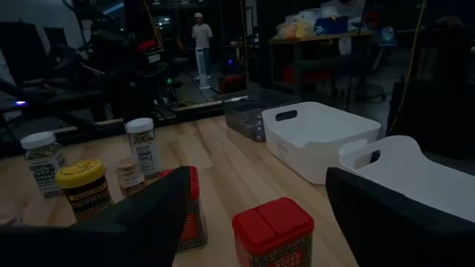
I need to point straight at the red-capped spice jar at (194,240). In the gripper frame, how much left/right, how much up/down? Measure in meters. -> 0.06 meters to the left and 0.16 meters down
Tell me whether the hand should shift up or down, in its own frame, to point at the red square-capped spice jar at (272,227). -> down
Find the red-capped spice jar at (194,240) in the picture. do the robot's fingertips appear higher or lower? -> higher
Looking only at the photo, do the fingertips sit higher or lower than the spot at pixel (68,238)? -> higher
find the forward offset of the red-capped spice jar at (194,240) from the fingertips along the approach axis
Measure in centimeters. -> roughly 13 centimeters
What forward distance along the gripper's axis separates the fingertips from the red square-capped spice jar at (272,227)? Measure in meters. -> roughly 0.07 meters
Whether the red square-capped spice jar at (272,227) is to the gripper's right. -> yes
